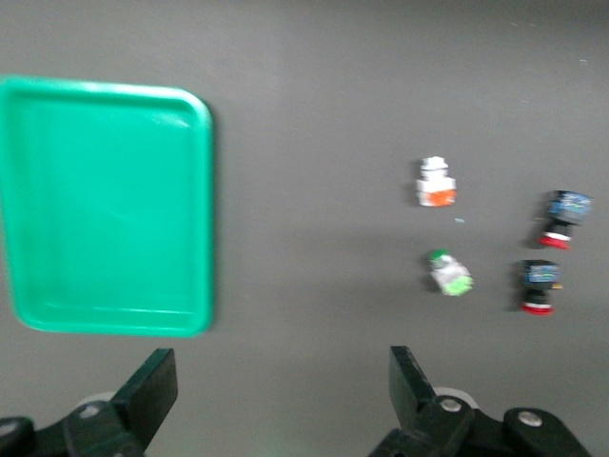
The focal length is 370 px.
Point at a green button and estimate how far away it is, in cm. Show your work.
Location: (451, 274)
Edges: (433, 251), (463, 294)
Size in pixels = √((463 − 433)² + (294 − 251)²) = 52 px
Real size ≈ 7.3 cm
Distance from the camera = focal length × real size / size in pixels = 370 × 7.3 / 52 = 51.9 cm
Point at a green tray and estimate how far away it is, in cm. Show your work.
Location: (205, 219)
Edges: (107, 83), (107, 333)
Size in pixels = 333 − 83 = 250 px
Real size ≈ 33.6 cm
Distance from the camera = focal length × real size / size in pixels = 370 × 33.6 / 250 = 49.7 cm
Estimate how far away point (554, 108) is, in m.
0.48
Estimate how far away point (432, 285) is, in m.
0.54
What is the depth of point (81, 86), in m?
0.44
